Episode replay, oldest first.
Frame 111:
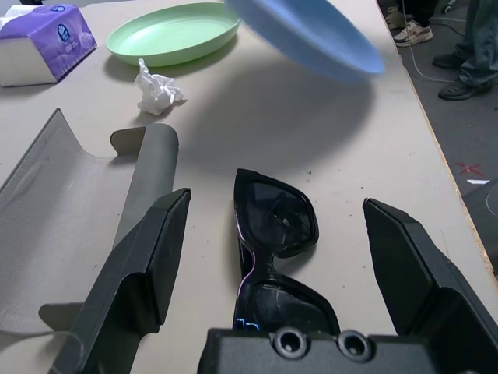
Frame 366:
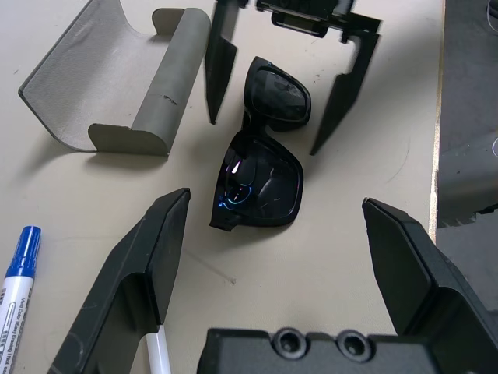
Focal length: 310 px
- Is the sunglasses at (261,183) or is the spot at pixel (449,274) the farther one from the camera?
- Probably the sunglasses at (261,183).
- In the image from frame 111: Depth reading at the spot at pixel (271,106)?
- 292mm or so.
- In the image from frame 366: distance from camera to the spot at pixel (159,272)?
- 87mm.
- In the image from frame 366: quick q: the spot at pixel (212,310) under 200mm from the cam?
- yes
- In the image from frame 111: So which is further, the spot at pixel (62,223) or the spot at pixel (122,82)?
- It would be the spot at pixel (122,82).
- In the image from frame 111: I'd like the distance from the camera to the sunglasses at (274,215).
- It's 184mm away.
